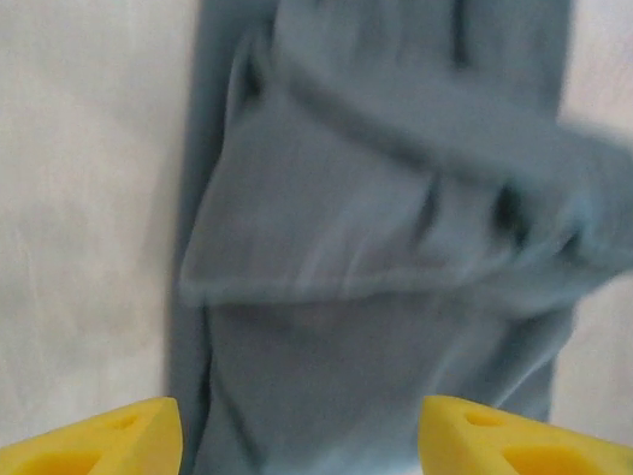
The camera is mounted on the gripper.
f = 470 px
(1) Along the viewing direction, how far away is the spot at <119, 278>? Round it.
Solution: 18 cm.
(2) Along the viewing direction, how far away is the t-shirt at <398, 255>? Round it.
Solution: 20 cm.
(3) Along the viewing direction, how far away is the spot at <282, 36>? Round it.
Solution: 20 cm.
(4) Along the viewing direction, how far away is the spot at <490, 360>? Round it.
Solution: 25 cm.
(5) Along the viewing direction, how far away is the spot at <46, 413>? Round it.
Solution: 17 cm.
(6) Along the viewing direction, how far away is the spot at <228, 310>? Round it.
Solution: 19 cm.
